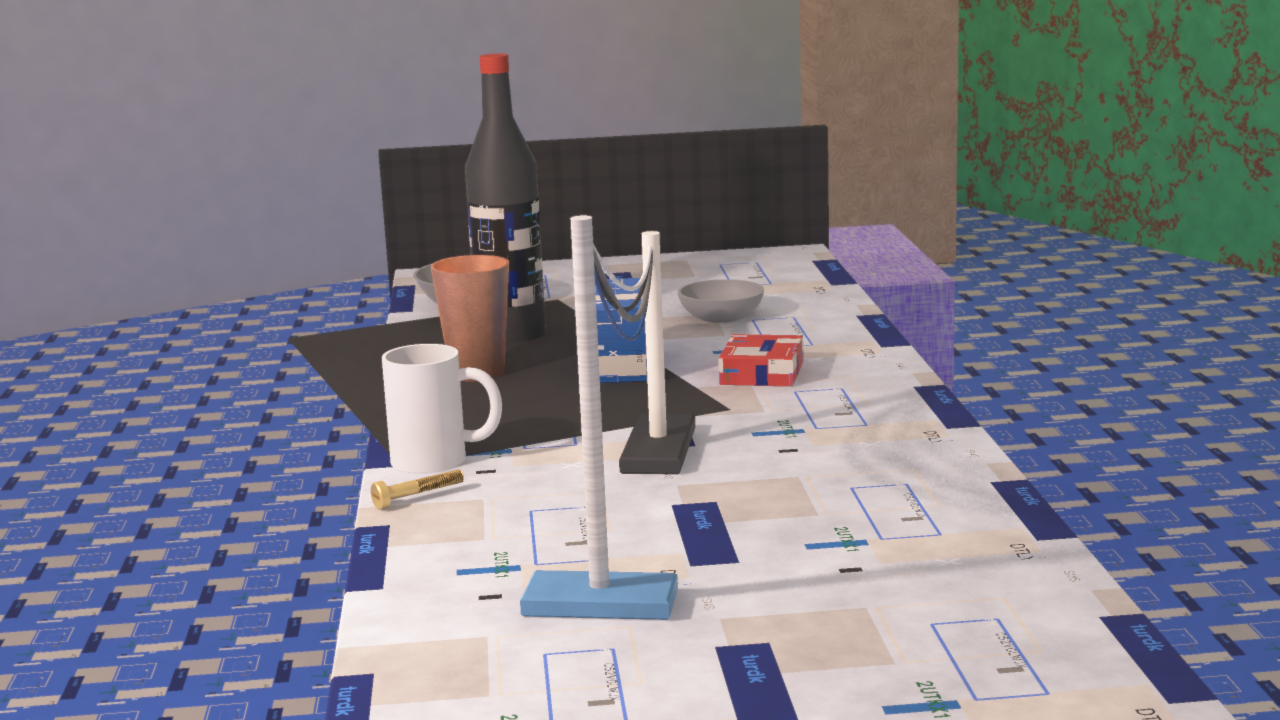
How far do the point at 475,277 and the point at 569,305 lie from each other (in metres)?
0.321

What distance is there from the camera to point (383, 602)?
127.9cm

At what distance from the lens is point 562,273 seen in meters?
2.199

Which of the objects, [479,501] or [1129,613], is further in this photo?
[479,501]

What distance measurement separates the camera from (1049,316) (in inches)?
172.21

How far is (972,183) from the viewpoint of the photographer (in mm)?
5588

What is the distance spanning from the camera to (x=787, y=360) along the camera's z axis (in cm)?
171.8

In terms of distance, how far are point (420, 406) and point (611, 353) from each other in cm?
28.6

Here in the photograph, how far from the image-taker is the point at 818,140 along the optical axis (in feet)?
7.472

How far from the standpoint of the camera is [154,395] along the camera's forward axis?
4041mm

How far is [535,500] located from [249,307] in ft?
11.319

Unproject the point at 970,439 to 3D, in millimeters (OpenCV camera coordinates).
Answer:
(289, 69, 1561)

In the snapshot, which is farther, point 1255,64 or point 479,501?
point 1255,64

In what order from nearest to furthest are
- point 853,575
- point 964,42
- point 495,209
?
point 853,575 < point 495,209 < point 964,42

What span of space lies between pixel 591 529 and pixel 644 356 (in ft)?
1.732

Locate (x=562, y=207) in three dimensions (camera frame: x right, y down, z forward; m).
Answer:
(-0.098, -0.194, 2.271)

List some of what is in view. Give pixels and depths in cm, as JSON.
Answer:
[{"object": "cup", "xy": [474, 309], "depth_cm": 175.2}, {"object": "bolt", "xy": [412, 487], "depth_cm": 146.2}]

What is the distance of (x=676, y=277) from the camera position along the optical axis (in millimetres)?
2157
